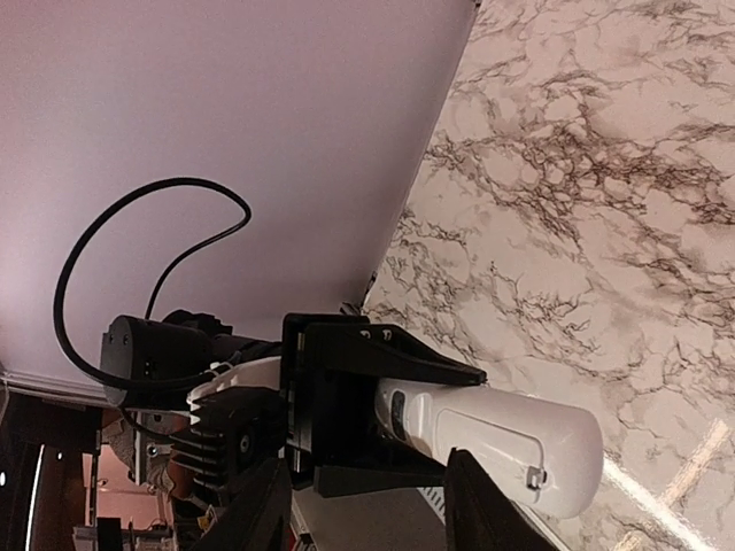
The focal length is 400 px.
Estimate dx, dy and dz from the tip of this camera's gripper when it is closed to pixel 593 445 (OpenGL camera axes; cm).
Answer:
(8.0, -0.9, -1.9)

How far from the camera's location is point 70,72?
45.0cm

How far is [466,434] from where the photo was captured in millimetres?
154

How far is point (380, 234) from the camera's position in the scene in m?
0.81

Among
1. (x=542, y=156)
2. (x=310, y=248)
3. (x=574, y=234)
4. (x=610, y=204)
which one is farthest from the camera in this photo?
(x=310, y=248)

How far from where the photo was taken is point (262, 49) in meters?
0.57

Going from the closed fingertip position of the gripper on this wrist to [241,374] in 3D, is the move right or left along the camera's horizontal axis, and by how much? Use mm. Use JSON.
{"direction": "left", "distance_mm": 59}

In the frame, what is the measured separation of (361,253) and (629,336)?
1.822 feet

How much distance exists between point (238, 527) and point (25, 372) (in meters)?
0.89

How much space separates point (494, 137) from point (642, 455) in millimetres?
472

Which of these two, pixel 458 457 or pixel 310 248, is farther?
pixel 310 248

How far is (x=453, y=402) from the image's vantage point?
0.547ft

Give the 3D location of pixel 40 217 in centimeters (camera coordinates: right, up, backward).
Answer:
(-54.2, 9.4, -52.1)

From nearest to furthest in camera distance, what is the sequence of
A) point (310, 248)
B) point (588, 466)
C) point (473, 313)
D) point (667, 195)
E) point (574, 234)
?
point (588, 466) → point (667, 195) → point (574, 234) → point (473, 313) → point (310, 248)

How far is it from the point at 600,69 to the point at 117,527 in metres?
3.96

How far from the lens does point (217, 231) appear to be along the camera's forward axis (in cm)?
67.4

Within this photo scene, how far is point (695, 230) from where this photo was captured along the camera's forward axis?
0.955 ft

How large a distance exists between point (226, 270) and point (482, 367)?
0.48 metres

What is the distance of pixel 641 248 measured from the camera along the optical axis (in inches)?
13.50

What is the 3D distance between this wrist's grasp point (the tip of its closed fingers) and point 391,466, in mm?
101

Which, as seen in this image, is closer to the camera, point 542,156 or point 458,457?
point 458,457

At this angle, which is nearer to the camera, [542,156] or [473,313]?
[542,156]

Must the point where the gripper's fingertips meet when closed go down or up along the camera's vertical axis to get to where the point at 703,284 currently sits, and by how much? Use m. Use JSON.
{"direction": "up", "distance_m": 0.040}

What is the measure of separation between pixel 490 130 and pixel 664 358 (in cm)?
41.1

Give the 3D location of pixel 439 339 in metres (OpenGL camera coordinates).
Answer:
(0.122, -0.101, -0.584)

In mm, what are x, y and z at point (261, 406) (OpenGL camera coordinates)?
(-40, -55, -153)

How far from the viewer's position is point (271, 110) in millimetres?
622
